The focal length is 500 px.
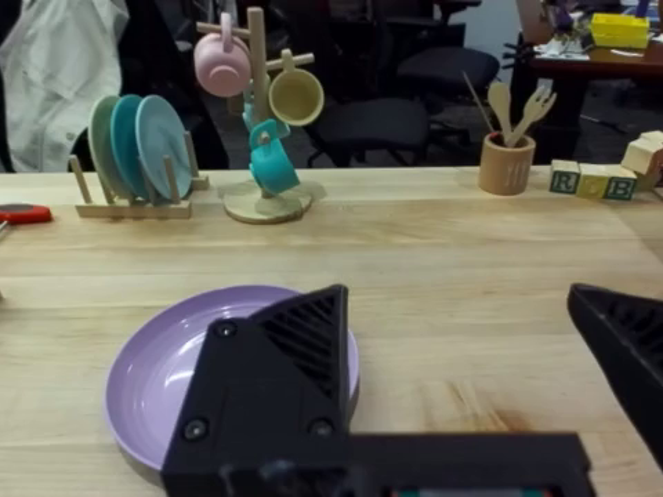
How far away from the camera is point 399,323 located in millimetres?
427

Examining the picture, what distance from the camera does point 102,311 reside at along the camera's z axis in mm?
453

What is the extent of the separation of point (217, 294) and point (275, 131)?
0.192 meters

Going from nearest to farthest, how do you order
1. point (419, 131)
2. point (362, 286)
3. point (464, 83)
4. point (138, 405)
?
point (138, 405), point (362, 286), point (419, 131), point (464, 83)

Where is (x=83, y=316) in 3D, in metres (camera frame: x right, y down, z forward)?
(-0.217, 0.060, 0.449)

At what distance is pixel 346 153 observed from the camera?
6.348 ft

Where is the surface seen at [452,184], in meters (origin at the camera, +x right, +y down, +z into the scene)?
(0.153, -0.081, 0.632)

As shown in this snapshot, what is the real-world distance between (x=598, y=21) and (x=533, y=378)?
157.2 cm

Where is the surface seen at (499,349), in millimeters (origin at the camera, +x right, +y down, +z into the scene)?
(135, 82, 399)

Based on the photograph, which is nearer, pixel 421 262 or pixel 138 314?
pixel 138 314

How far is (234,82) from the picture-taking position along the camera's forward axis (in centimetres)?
51.3

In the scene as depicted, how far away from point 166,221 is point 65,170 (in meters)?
0.818

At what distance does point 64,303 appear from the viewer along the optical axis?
1.523 ft

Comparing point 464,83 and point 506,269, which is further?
point 464,83

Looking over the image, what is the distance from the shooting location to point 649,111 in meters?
3.066

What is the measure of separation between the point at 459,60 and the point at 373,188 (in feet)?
7.029

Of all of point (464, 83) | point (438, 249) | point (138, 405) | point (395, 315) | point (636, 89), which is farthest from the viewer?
point (636, 89)

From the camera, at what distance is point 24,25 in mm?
1232

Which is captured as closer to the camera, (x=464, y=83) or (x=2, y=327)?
(x=2, y=327)

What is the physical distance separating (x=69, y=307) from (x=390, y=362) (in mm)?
291

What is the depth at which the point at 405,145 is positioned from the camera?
1.877 m

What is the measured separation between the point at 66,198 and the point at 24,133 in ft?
2.663

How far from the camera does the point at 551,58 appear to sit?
4.860 ft
